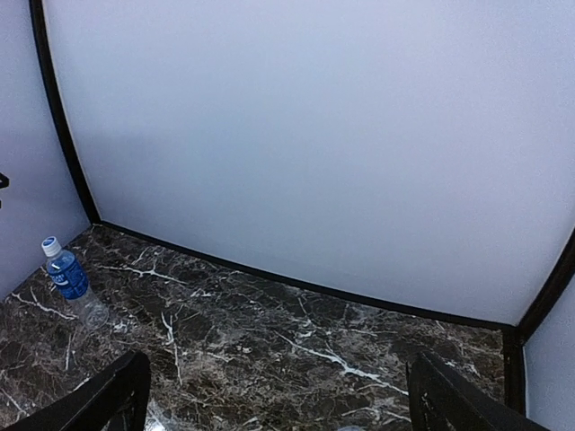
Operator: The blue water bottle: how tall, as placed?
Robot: Roughly 0.204 m.
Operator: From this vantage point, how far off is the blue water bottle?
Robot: Roughly 0.445 m.
